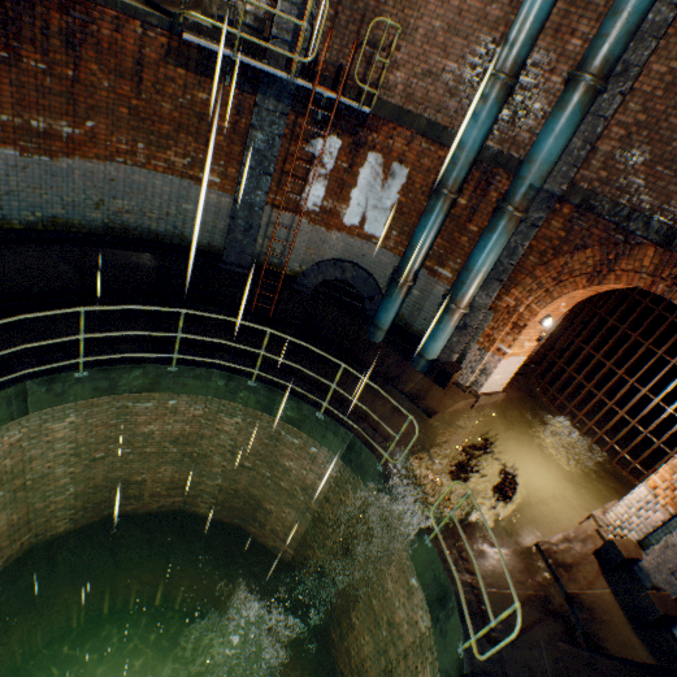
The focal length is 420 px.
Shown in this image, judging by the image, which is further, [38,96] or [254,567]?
[254,567]

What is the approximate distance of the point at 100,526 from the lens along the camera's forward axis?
986 cm

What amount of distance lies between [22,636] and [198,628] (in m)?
4.85

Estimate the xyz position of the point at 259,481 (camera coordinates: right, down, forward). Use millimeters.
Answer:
(-1875, 3397, 9719)

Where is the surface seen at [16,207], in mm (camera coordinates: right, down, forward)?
(-5981, -2420, 7694)

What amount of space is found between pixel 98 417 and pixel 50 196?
4313 mm

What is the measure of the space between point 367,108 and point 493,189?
2930 mm

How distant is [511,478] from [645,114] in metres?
6.79

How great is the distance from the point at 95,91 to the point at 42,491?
7.53 metres

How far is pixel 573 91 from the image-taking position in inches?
268

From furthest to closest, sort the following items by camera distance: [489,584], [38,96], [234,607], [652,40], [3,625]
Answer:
[234,607], [3,625], [38,96], [652,40], [489,584]

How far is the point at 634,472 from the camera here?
9.73 m

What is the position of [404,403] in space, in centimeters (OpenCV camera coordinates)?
(142, 142, 893)

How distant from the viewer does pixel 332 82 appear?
817 centimetres

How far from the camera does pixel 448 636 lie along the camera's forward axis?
18.1 feet

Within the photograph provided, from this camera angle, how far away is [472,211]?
8672mm

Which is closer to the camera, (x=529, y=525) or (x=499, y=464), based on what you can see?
(x=529, y=525)

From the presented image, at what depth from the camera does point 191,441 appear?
913cm

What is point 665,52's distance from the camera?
6533 mm

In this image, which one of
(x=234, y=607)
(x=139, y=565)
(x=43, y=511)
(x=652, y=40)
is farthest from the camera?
(x=234, y=607)

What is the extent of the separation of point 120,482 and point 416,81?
10.5 metres

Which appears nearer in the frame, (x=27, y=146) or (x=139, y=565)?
(x=27, y=146)

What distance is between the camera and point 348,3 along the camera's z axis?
25.0ft
